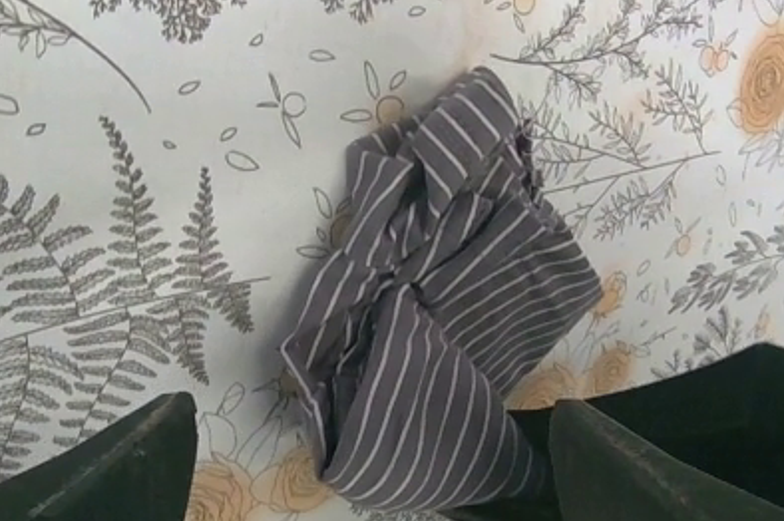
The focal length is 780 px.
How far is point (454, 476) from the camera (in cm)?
22.4
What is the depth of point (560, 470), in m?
0.144
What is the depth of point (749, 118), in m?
0.330
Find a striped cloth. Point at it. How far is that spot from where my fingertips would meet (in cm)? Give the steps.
Where the fingertips would meet: at (371, 416), depth: about 14.9 cm
Striped cloth: at (458, 279), depth: about 24.3 cm
Forward = object depth - fingertip depth = 24.3 - 14.9 = 9.4 cm
Right of the fingertips: about 2.6 cm
Down from the fingertips: about -3.1 cm
Total distance = sqrt(forward^2 + right^2 + down^2) = sqrt(9.4^2 + 2.6^2 + (-3.1)^2) = 10.2 cm
